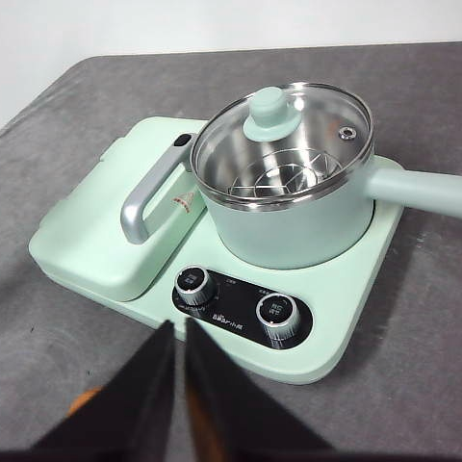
How long would the lid near 287,143 be if I held it up to a ruler, in mm?
approx. 153 millimeters
